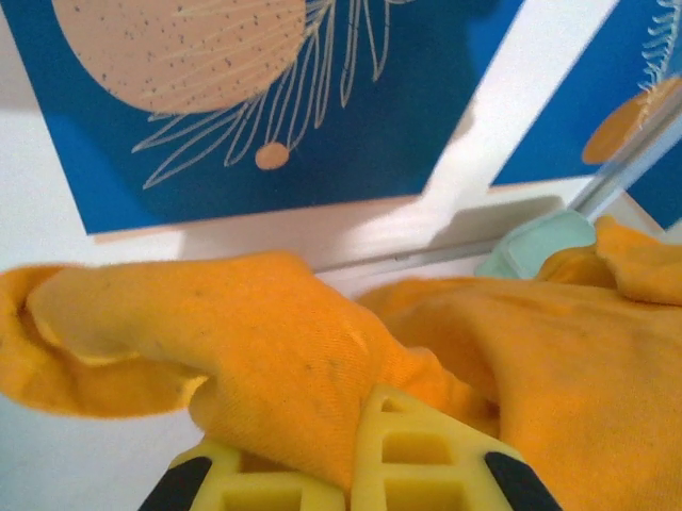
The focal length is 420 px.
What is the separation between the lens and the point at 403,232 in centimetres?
65.9

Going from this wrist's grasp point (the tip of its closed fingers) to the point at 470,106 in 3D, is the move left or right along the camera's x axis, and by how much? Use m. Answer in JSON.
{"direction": "right", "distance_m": 0.148}

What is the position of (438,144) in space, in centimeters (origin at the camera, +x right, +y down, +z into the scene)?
(12.0, -13.7, 51.8)

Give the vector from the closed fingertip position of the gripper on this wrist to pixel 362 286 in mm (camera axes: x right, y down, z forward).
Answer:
(31, 14, 550)

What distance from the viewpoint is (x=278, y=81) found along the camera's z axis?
36.9 centimetres

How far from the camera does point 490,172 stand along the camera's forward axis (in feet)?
2.012

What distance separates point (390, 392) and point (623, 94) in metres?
0.662

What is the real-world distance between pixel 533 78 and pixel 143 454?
59.9 centimetres

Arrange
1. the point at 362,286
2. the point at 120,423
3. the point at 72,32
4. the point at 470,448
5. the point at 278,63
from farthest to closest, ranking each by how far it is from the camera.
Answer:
the point at 362,286
the point at 120,423
the point at 278,63
the point at 72,32
the point at 470,448

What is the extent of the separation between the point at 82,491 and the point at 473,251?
0.643 m

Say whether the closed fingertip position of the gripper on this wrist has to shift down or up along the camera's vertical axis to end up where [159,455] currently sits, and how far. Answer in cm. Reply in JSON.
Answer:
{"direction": "down", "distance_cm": 17.6}

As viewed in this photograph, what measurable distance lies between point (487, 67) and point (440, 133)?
8.9cm

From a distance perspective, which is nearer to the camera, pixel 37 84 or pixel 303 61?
pixel 37 84

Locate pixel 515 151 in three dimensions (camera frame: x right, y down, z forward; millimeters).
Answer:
(245, -146, 590)

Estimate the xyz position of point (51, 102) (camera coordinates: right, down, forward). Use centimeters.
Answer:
(-21.8, -11.5, 31.2)

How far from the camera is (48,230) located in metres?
0.404

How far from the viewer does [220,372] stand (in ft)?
0.219

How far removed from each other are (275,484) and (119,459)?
46.4cm

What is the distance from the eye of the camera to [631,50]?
0.503m

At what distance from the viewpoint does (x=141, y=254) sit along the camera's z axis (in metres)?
0.482

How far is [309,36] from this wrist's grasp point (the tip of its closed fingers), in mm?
334

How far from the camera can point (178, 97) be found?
1.136 ft

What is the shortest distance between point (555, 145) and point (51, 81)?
614 millimetres

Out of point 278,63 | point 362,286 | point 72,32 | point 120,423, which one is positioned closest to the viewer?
point 72,32

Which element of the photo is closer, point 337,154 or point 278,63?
point 278,63

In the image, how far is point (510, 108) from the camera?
51.0 centimetres

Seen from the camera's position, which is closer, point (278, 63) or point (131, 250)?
point (278, 63)
